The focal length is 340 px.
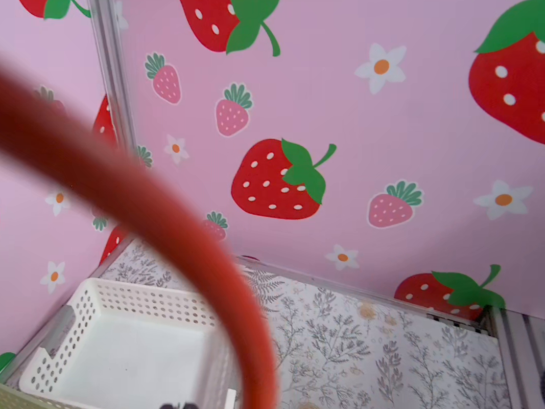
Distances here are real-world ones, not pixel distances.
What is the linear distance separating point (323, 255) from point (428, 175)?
0.236 meters

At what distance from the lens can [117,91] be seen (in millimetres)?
658

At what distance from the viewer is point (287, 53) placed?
1.866 ft

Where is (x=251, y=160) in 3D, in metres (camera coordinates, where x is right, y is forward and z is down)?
(-0.048, 0.682, -0.078)

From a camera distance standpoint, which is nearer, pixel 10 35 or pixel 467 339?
pixel 10 35

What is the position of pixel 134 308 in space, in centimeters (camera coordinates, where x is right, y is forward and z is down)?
(-25.0, 57.7, 17.7)

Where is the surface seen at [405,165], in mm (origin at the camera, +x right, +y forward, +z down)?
(196, 618, -54)

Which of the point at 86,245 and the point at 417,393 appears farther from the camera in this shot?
the point at 86,245

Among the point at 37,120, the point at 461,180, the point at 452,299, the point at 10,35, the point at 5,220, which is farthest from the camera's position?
the point at 452,299

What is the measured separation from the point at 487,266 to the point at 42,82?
0.791 meters

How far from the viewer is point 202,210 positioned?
2.569 feet

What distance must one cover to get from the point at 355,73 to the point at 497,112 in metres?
0.182

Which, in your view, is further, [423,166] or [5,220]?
[423,166]

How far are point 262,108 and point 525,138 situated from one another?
0.355 m

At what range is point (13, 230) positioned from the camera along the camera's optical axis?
486mm

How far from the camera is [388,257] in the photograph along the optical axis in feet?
2.341

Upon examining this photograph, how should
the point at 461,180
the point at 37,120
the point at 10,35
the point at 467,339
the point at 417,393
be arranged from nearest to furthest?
the point at 37,120
the point at 10,35
the point at 417,393
the point at 461,180
the point at 467,339

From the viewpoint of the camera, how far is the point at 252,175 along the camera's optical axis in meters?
0.699

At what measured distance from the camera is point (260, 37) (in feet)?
1.852

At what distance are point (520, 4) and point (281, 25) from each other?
269 mm

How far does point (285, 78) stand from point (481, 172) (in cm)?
31.0

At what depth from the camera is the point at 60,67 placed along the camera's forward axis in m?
0.535

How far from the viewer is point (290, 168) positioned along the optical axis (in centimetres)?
66.8
